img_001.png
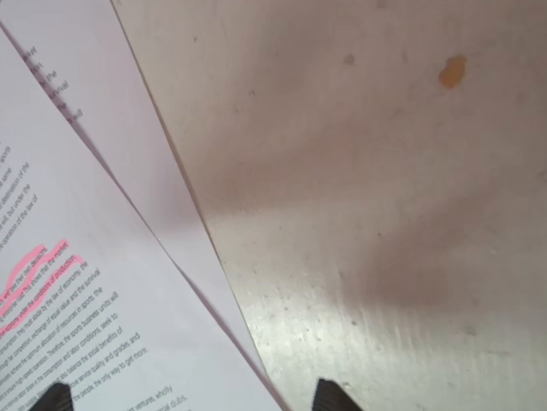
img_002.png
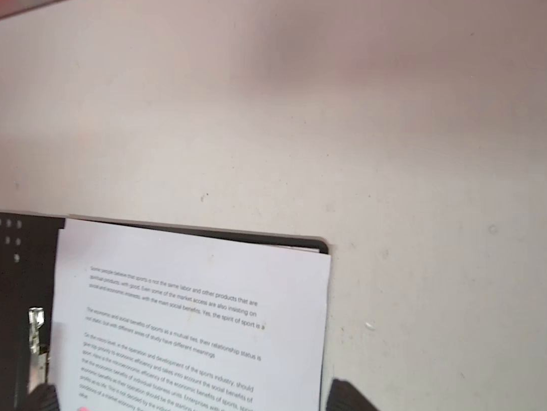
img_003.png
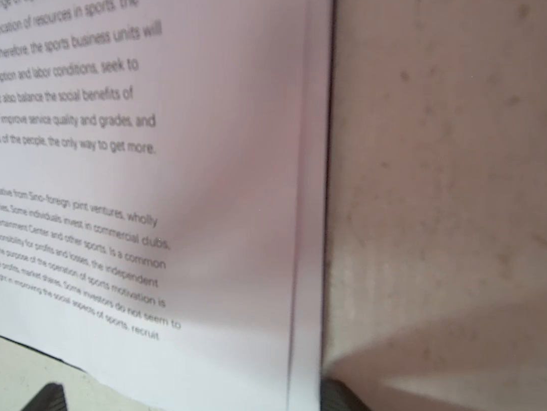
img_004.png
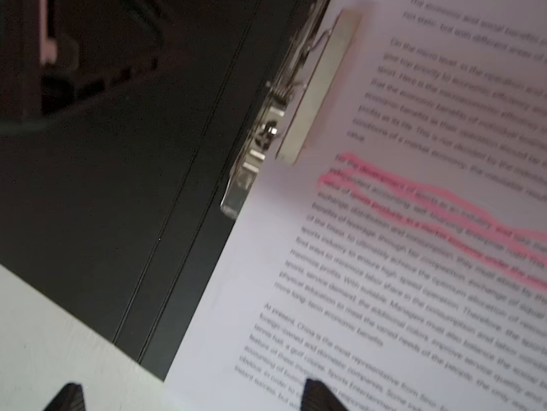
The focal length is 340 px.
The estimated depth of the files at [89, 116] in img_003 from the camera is 0.091 metres.
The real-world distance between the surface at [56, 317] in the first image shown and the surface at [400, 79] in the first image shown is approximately 0.178 metres.
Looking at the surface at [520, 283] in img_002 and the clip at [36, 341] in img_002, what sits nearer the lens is the surface at [520, 283] in img_002.
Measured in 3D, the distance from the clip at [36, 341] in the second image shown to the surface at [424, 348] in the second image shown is 0.286 metres.
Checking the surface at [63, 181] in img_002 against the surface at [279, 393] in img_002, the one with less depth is the surface at [279, 393] in img_002.
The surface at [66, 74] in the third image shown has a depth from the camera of 0.088 metres.
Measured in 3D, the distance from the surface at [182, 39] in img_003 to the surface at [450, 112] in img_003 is 0.058 metres.
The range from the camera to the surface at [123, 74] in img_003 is 0.085 metres.
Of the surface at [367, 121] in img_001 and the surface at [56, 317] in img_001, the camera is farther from the surface at [56, 317] in img_001.
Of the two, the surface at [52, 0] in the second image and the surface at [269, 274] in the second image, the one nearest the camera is the surface at [269, 274] in the second image.
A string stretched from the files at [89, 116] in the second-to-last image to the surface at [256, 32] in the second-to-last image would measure 0.054 metres.
